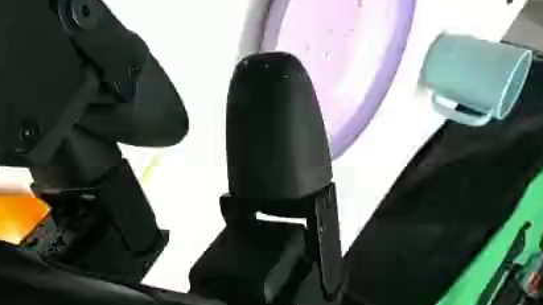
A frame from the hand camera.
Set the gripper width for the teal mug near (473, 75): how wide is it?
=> about 4.6 in
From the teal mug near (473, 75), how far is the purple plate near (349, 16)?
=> about 8.3 in
